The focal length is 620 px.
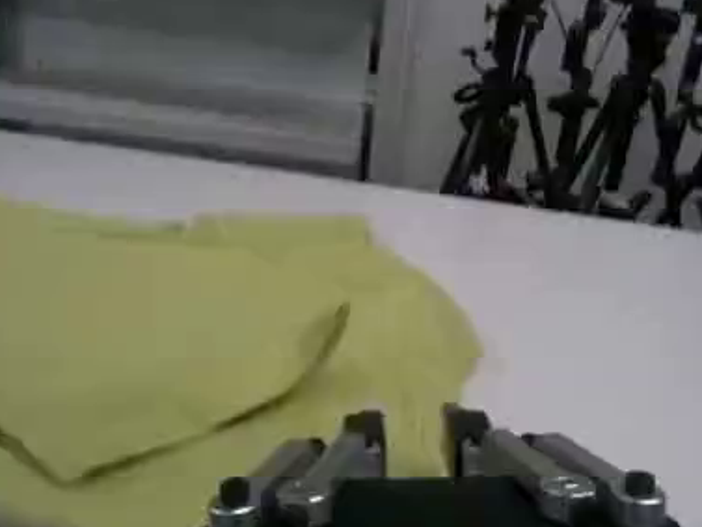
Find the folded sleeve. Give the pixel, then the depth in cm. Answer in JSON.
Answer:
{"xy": [155, 416], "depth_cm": 30.0}

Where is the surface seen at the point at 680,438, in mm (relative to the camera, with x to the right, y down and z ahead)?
(182, 96, 321)

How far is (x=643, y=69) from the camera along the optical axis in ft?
3.883

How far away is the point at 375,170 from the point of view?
1.604 metres

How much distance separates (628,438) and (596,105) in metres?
0.992

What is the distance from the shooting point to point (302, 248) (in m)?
0.517

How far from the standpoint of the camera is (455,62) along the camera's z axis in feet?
5.127

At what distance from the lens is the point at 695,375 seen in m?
0.385

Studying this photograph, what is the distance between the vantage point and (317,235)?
54.2cm

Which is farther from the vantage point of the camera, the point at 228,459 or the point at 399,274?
the point at 399,274

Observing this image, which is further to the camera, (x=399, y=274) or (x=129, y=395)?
(x=399, y=274)

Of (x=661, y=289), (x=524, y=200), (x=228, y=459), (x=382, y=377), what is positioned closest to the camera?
(x=228, y=459)

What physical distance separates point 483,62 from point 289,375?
1.375 m

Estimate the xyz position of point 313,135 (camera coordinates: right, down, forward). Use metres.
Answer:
(-0.067, -0.241, 1.191)

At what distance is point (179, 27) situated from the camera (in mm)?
1495

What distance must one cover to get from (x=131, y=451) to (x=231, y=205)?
0.360 m

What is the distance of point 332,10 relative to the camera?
142.7 centimetres

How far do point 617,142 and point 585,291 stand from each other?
866 mm
